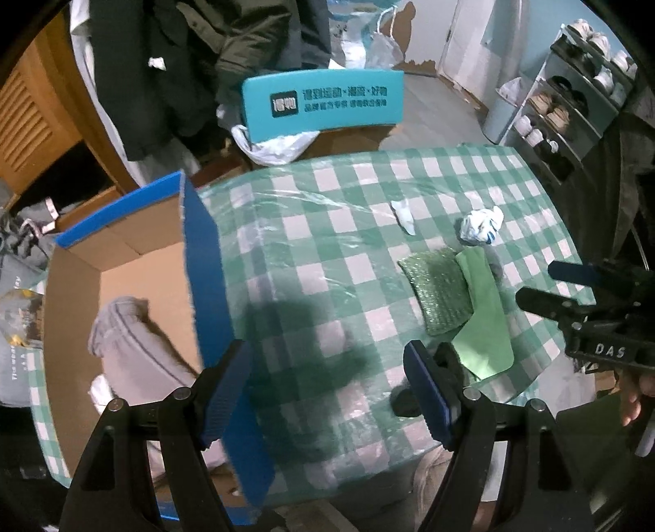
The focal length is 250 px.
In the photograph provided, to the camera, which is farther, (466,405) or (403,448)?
(403,448)

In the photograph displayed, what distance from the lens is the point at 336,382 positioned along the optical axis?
242 mm

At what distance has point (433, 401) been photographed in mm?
74

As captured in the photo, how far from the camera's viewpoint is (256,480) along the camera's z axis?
0.145 metres

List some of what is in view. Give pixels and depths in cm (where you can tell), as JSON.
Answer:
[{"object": "blue-edged cardboard box", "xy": [205, 262], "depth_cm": 21.8}, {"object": "shoe rack", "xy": [573, 98]}, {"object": "white plastic bag", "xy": [274, 143], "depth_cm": 44.4}, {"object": "grey garment", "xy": [131, 344], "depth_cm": 20.1}, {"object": "teal box", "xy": [324, 102], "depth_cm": 41.4}]

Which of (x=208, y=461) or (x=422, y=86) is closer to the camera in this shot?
(x=208, y=461)

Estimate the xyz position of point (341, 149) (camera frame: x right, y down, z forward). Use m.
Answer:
(0.036, -0.305, 0.549)

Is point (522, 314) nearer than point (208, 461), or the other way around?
point (208, 461)

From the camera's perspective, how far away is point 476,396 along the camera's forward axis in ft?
0.219

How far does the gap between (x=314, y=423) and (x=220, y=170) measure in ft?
2.322

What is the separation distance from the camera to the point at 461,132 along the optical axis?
40.27 inches

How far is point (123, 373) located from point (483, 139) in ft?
5.260

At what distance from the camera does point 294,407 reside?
0.747 feet

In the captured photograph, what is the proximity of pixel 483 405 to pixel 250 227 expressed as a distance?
0.294 m

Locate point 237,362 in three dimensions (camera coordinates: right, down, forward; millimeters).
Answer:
(-37, 36, 95)

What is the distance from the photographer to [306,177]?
334mm

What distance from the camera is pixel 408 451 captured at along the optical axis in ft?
0.673

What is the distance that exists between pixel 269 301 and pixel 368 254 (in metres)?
0.134
